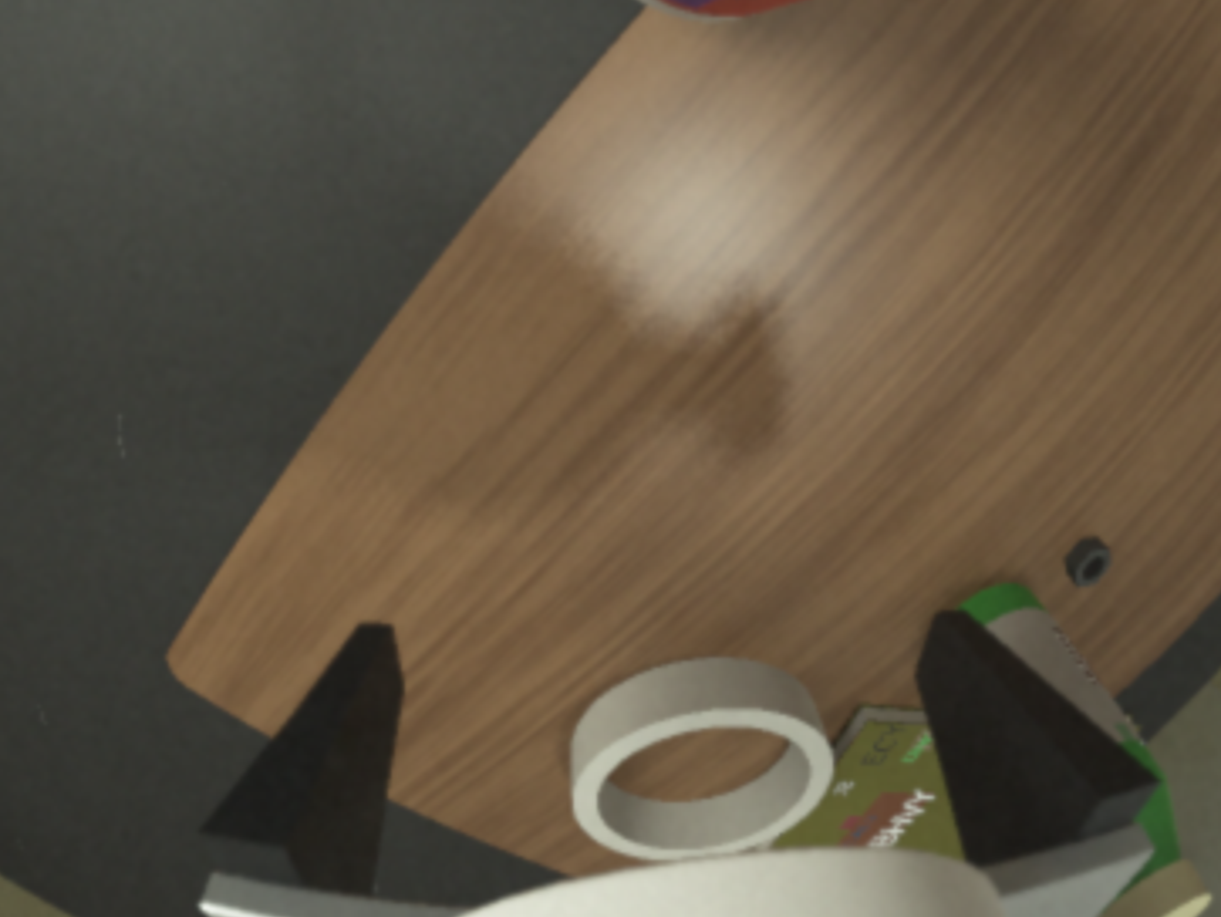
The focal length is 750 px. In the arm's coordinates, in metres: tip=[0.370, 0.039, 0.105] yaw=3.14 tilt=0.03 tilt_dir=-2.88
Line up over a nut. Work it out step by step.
Nut: at (1091, 564)
Spot straight below the gripper: (632, 448)
Error right in the picture ≈ 0.173 m
Error up in the picture ≈ -0.055 m
Picture right, in the arm's axes = (cos(yaw), sin(yaw)) = (cos(3.14), sin(3.14)) = (-1.000, 0.002)
Picture up, in the arm's axes = (-sin(yaw), cos(yaw)) = (-0.002, -1.000)
Move = error right * picture right + error up * picture up = 0.173 * (-1.000, 0.002) + (-0.055) * (-0.002, -1.000) = (-0.173, 0.055) m
Target = tip + move = (0.370, 0.039) + (-0.173, 0.055) = (0.197, 0.094) m
Distance to move = sqrt((-0.173)^2 + 0.055^2) = 0.182 m
Already lined up (within 0.02 m)? 0.182 >= 0.02, so no
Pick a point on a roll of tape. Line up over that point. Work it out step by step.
Roll of tape: at (689, 706)
Spot straight below the gripper: (632, 448)
Error right in the picture ≈ 0.018 m
Error up in the picture ≈ -0.081 m
Picture right, in the arm's axes = (cos(yaw), sin(yaw)) = (cos(3.14), sin(3.14)) = (-1.000, 0.002)
Picture up, in the arm's axes = (-sin(yaw), cos(yaw)) = (-0.002, -1.000)
Move = error right * picture right + error up * picture up = 0.018 * (-1.000, 0.002) + (-0.081) * (-0.002, -1.000) = (-0.018, 0.081) m
Target = tip + move = (0.370, 0.039) + (-0.018, 0.081) = (0.352, 0.120) m
Distance to move = sqrt((-0.018)^2 + 0.081^2) = 0.083 m
Already lined up (within 0.02 m)? 0.083 >= 0.02, so no
